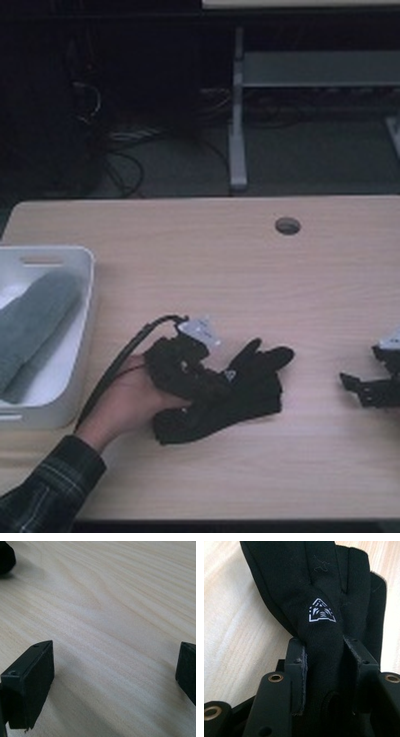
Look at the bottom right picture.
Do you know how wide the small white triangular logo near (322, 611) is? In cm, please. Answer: Roughly 1.2 cm.
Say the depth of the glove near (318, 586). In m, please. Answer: Looks like 0.113 m.
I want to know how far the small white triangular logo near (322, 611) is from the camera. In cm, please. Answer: Roughly 9.5 cm from the viewpoint.
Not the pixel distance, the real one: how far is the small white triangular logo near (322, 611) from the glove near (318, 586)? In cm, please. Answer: About 2.6 cm.
